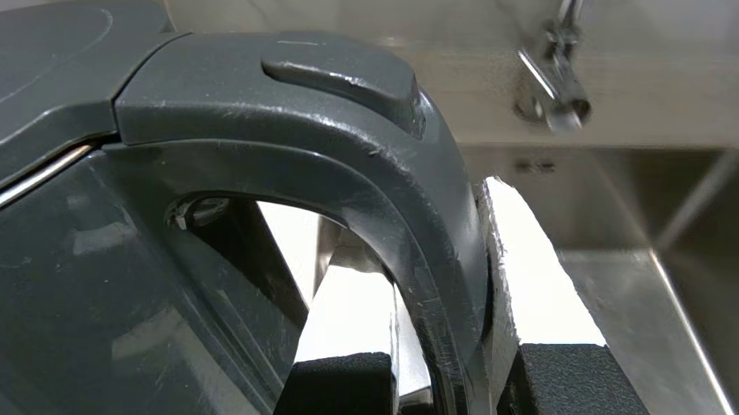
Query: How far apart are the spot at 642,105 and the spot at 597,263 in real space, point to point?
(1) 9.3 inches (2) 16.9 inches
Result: (1)
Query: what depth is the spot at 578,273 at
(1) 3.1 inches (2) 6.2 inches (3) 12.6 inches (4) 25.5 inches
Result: (4)
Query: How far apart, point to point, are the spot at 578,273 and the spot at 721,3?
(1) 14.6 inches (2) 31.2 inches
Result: (1)
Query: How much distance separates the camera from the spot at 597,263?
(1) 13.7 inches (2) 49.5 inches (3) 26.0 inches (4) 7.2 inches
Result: (3)
